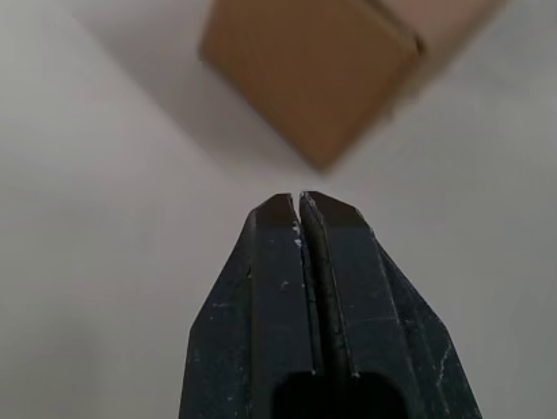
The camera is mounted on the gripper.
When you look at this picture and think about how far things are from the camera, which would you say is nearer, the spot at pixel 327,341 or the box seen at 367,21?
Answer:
the spot at pixel 327,341
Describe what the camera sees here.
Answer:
A dark gripper with its two jaws nearly closed points up from the bottom of the view. Beyond its tips, a blurry brown box sits on a plain, pale surface. The box is partly cut off by the top edge and has a soft shadow to its left.
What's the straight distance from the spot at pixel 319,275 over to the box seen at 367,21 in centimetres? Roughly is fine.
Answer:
10 cm
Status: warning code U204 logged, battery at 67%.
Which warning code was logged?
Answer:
U204
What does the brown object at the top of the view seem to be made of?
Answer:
It seems to be made of cardboard.
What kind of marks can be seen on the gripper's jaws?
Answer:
Pale scratches and scuffs
